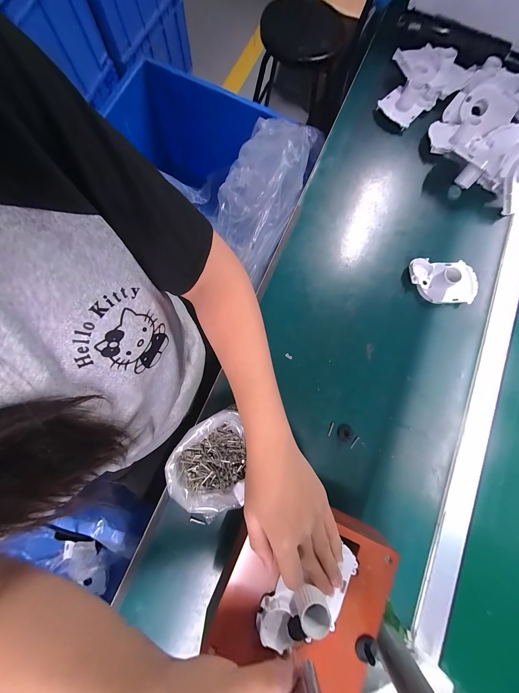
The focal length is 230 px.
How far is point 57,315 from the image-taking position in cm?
17.6

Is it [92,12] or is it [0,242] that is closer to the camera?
[0,242]

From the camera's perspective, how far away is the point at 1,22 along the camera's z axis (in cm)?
12.1

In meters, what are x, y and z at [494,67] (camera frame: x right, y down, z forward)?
(0.400, -0.475, 0.384)

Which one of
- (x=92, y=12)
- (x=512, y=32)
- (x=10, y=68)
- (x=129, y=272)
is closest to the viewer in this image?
(x=10, y=68)

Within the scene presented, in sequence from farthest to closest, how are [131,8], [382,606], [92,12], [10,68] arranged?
1. [131,8]
2. [92,12]
3. [382,606]
4. [10,68]

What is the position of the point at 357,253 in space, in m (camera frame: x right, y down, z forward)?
(0.159, -0.151, 0.367)

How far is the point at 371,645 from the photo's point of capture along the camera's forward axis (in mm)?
219

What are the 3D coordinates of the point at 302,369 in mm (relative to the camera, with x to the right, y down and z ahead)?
(63, 33, 335)

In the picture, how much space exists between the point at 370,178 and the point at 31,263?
1.590 ft

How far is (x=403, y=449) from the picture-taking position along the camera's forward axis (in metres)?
0.322

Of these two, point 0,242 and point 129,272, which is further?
point 129,272

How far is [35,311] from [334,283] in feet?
1.142

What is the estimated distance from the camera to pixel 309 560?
0.215 m

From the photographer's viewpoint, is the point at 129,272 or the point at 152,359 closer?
the point at 129,272

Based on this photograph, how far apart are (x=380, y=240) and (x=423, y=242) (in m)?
0.074

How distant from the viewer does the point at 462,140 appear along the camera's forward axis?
0.368m

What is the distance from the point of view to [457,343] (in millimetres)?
350

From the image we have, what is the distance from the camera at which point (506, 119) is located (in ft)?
1.189

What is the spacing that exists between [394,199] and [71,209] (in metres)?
0.442

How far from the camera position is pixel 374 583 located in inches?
9.21

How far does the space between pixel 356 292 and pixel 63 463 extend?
402mm

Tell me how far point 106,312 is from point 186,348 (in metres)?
0.235
